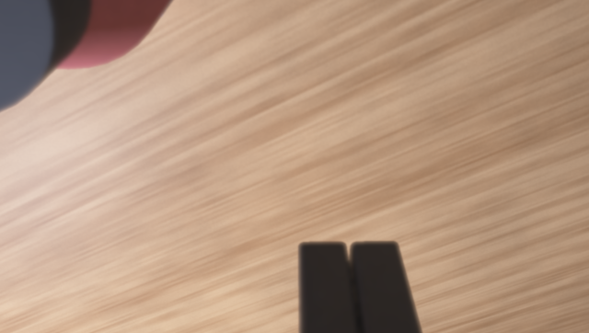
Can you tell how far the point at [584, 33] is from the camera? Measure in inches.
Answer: Around 6 in.
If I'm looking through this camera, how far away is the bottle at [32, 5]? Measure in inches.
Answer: Around 2 in.
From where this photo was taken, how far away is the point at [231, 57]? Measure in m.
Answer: Around 0.16 m.
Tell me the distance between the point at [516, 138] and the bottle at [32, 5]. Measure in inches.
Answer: Around 7 in.
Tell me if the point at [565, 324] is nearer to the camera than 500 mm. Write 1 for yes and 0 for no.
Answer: 1
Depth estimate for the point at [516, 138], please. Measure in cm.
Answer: Around 18 cm.
